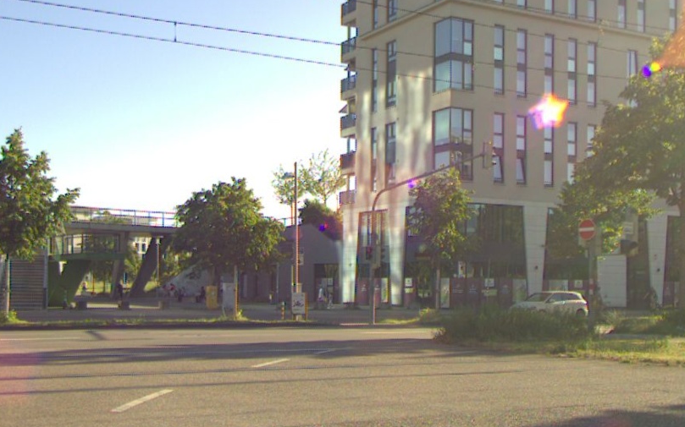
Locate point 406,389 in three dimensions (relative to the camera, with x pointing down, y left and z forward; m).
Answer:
(2.05, -0.75, 10.21)

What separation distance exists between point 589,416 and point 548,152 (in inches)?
2110

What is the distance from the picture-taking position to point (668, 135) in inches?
1069

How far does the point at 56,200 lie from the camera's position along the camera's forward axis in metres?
27.8

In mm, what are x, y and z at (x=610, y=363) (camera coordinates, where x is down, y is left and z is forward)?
(2313, -4200, 13932)

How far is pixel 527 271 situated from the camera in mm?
59179

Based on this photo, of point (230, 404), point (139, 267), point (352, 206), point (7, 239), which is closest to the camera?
point (230, 404)

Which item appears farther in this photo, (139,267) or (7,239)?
(139,267)

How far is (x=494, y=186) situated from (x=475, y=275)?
19.4 feet

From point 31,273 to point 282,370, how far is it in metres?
37.5

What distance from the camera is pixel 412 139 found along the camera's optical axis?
58649 millimetres

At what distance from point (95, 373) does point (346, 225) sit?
5471 cm

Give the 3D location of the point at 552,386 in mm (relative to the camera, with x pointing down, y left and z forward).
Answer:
(2139, -2632, 11001)

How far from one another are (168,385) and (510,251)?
1991 inches

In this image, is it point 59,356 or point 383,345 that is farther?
point 383,345

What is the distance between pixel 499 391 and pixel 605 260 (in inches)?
2191

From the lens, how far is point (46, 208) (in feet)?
91.1

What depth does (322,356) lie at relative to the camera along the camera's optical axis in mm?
13667

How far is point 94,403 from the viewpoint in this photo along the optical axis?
823cm

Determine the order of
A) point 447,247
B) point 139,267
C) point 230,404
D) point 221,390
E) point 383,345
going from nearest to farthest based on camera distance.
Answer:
point 230,404 < point 221,390 < point 383,345 < point 447,247 < point 139,267

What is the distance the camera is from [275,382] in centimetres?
1029

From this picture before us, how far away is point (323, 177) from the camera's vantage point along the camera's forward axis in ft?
258

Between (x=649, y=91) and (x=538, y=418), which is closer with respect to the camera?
(x=538, y=418)
